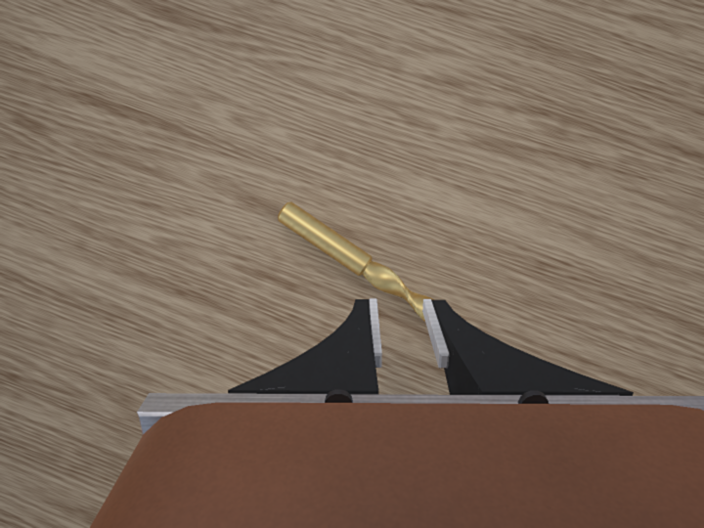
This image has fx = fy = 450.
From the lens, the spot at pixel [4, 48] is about 244 millimetres away.
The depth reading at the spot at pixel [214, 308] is 230 millimetres.
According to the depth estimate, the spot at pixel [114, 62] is 242 millimetres from the camera.
